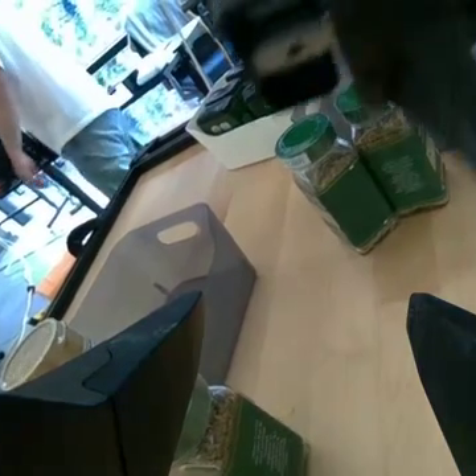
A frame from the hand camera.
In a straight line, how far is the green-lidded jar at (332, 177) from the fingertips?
I'd put it at 20.1 centimeters.

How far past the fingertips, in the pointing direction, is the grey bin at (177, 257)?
Estimated 31.0 centimeters.

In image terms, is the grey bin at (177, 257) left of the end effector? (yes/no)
Yes.

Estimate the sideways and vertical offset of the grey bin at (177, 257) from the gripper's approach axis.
Move the gripper 9.4 centimeters left and 10.9 centimeters down.

